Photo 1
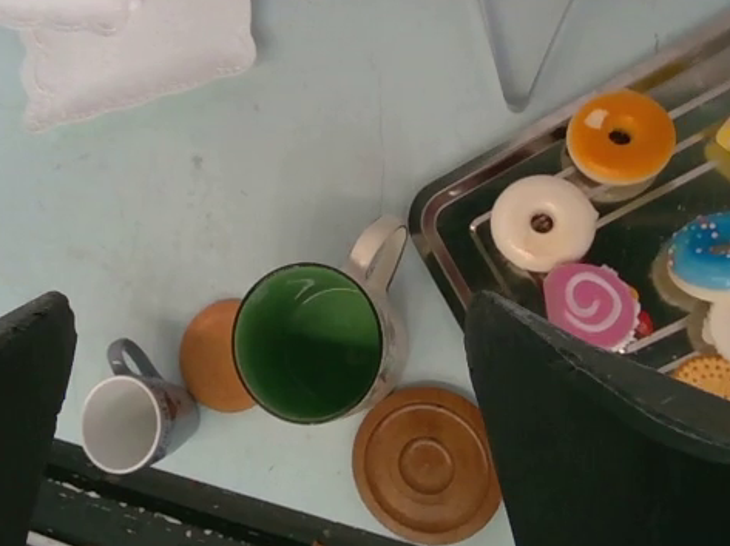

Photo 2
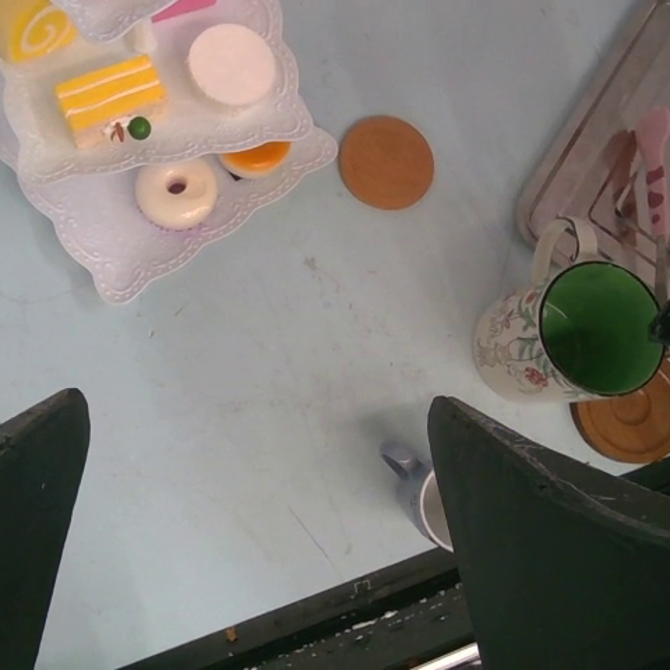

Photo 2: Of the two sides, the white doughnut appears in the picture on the left.
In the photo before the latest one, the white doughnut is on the right.
